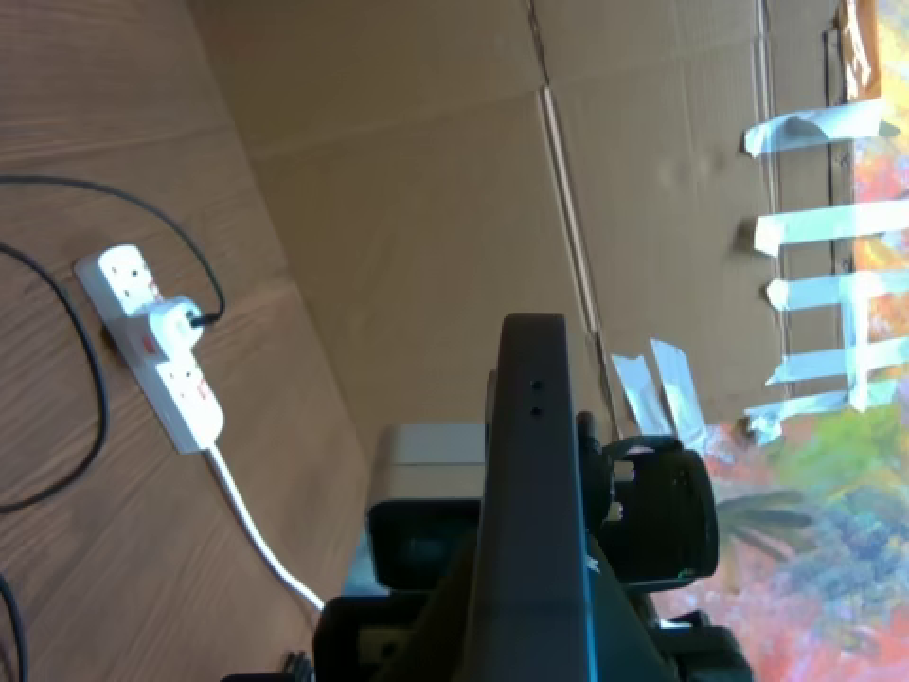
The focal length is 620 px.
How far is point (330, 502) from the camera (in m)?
0.906
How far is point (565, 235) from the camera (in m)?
0.936
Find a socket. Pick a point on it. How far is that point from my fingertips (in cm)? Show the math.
Where the fingertips would meet: at (532, 559), depth ≈ 9.5 cm
Socket: at (114, 271), depth ≈ 53.7 cm
Ahead = object depth − fingertip depth = 53.7 − 9.5 = 44.2 cm
Right of the fingertips ≈ -37.3 cm
Down from the fingertips ≈ -9.5 cm
Straight-line distance = √(ahead² + right² + down²) = √(44.2² + (-37.3)² + (-9.5)²) = 58.6 cm
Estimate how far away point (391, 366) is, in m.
1.021
